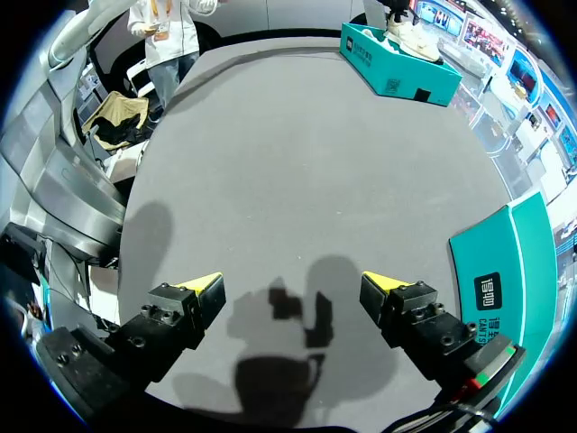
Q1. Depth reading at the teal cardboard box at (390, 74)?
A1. 13.7 inches or so.

